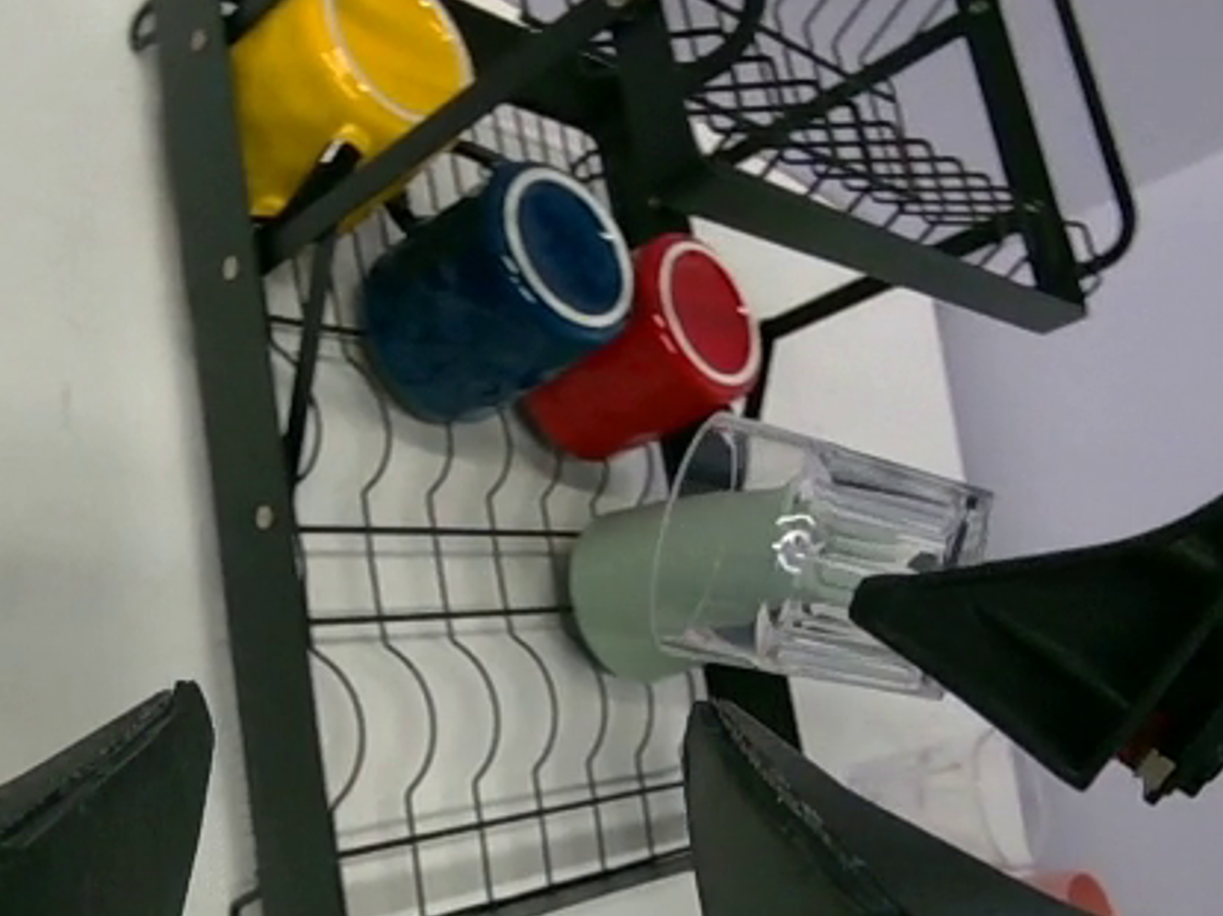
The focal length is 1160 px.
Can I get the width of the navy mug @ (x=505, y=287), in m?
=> 0.080m
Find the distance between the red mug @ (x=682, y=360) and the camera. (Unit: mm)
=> 511mm
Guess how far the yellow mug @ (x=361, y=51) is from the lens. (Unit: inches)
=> 16.5in
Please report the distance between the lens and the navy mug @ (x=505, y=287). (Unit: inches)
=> 17.9in
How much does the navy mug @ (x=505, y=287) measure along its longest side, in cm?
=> 12.0cm
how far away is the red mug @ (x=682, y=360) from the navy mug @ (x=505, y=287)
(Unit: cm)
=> 9.8cm
